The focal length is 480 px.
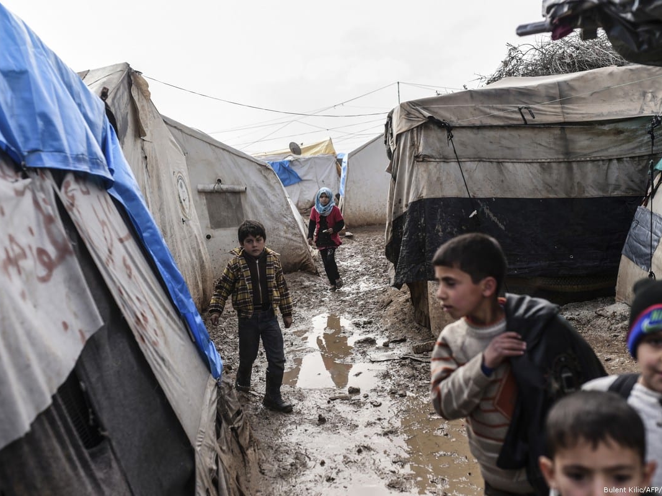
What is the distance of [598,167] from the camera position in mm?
5910

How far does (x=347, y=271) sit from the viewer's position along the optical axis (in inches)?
396

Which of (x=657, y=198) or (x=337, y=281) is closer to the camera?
(x=657, y=198)

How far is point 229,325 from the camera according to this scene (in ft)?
22.7

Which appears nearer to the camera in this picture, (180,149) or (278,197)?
(180,149)

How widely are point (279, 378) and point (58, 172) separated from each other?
276 cm

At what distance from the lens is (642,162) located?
589 centimetres

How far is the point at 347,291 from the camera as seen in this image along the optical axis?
8.65 m

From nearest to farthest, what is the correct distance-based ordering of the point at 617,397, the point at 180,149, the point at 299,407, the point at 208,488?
the point at 617,397
the point at 208,488
the point at 299,407
the point at 180,149

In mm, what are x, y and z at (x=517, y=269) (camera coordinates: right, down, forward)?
(2343, 268, 5917)

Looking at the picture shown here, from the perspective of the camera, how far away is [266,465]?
3.45m

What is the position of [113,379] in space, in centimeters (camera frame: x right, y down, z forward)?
(-95, 58, 213)

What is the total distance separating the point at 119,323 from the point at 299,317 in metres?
5.14

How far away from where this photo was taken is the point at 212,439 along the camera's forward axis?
2860mm

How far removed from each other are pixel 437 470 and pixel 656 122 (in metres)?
4.99

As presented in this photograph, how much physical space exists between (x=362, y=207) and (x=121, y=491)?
1464 cm

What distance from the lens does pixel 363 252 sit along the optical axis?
11872 mm

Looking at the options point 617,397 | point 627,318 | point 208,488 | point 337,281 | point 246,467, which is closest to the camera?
point 617,397

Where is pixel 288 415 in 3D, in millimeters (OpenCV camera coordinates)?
(-372, 1484, 4251)

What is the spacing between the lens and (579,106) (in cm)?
577

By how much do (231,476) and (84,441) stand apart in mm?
1270

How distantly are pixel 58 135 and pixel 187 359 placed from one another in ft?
4.84
